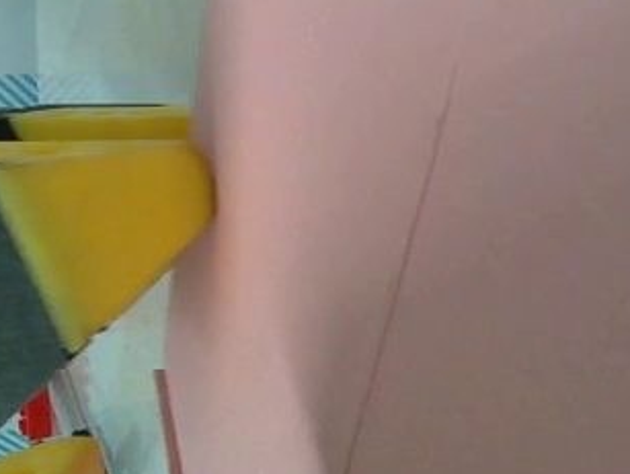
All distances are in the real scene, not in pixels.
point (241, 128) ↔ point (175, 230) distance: 2.3 cm.
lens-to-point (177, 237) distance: 14.5 cm.
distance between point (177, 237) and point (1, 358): 3.7 cm.
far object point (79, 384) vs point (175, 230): Point (79, 384).
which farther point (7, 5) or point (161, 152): Point (7, 5).
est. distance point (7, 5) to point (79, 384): 30.0 cm.
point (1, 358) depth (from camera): 13.7 cm.
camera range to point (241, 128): 13.8 cm.
